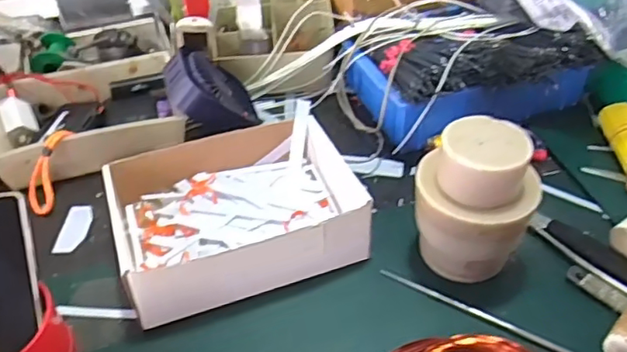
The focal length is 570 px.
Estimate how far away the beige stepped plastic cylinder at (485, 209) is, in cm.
55.3
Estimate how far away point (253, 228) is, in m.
0.57
